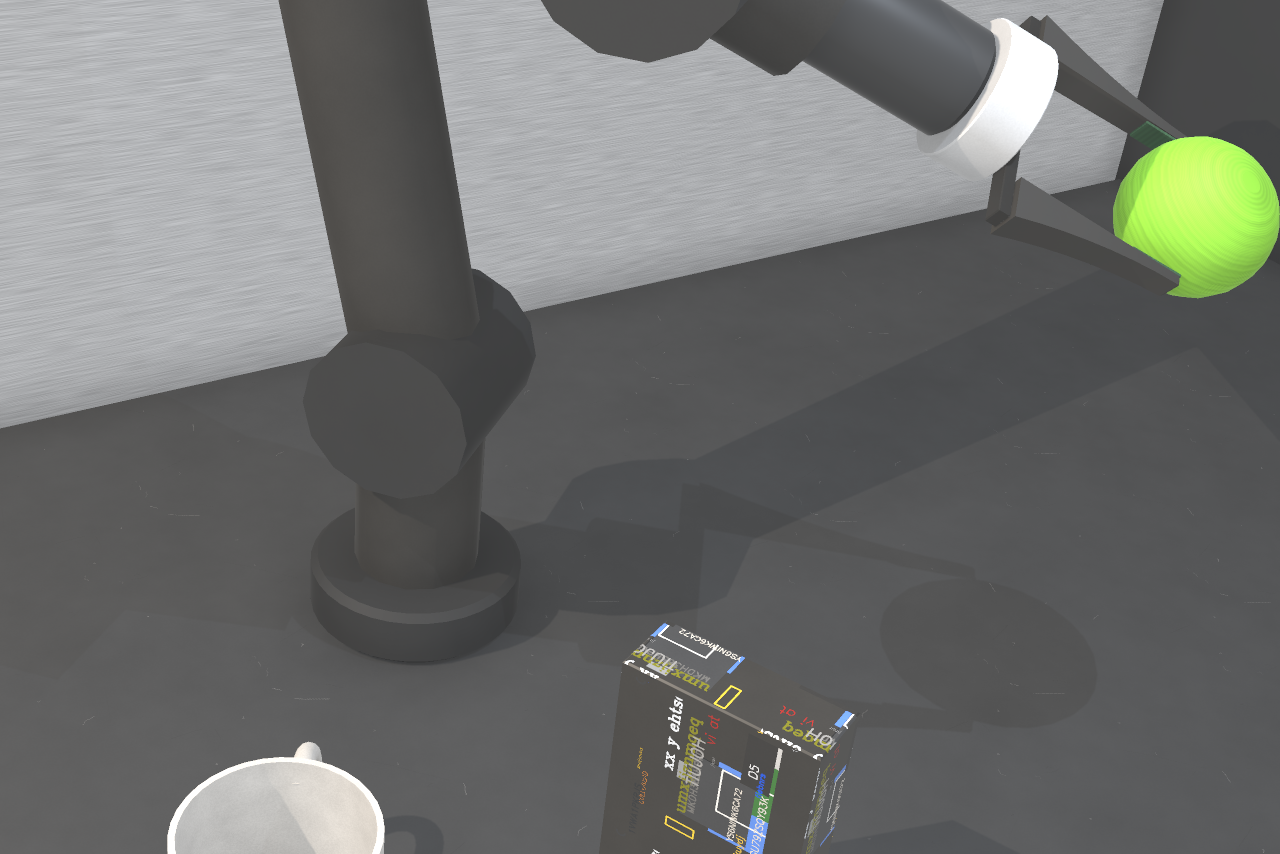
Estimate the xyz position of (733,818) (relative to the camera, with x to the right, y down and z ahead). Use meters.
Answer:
(0.040, 0.166, 0.715)

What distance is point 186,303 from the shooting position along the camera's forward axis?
1.13 meters

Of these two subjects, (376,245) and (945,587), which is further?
(945,587)

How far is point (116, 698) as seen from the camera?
0.90m

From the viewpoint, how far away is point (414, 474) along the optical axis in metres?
0.88

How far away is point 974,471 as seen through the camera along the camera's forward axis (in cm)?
117.2

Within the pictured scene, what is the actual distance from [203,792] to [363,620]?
20.7 cm

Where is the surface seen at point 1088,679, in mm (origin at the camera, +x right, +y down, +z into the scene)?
(264, 148, 993)

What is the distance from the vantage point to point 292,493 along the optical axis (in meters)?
1.07

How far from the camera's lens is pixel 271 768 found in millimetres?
752

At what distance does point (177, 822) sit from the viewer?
2.347ft

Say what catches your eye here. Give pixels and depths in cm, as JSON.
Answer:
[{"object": "mug", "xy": [279, 810], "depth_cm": 76.7}]

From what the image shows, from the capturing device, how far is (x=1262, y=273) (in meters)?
1.49

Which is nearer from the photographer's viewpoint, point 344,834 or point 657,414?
point 344,834

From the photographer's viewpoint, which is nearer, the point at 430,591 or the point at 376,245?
the point at 376,245

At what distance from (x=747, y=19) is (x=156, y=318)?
1.980ft

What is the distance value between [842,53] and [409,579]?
413mm
